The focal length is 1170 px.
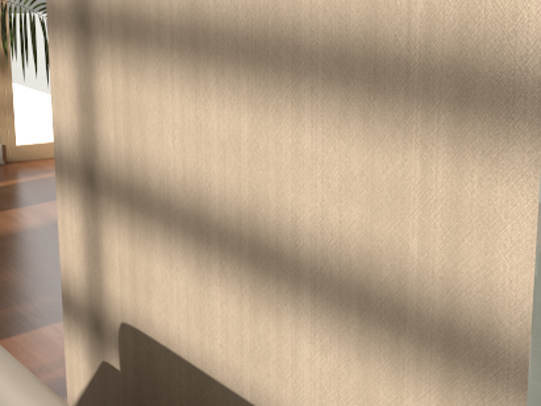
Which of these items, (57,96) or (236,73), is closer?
(236,73)

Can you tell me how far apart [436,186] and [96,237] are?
1.19 meters

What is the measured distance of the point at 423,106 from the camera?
1.52m

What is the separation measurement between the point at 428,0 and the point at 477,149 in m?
0.20

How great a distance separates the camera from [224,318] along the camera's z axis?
208 centimetres

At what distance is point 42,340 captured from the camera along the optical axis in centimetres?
422

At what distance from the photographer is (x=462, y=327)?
1.51 m

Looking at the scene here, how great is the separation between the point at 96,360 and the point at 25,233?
3.16m

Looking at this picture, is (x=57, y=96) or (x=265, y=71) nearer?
(x=265, y=71)

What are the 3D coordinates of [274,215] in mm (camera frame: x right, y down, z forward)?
(7, 21, 1885)

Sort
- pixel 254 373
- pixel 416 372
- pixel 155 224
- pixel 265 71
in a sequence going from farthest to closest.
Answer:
pixel 155 224
pixel 254 373
pixel 265 71
pixel 416 372

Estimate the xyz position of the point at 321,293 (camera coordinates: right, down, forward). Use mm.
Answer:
(79, 139, 1790)

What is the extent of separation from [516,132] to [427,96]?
171 millimetres

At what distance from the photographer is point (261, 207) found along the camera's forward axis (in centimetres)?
192

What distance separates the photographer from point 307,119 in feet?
5.79

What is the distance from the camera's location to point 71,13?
2509 millimetres

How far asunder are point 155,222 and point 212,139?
31 cm

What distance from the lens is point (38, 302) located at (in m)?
4.65

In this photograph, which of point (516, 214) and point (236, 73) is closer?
point (516, 214)

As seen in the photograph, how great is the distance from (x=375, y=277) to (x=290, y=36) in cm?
40

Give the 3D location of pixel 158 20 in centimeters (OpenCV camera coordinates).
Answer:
(-20, -33, 216)

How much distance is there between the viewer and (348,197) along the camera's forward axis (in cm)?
170

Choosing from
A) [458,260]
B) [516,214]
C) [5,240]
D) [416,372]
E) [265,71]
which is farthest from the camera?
[5,240]
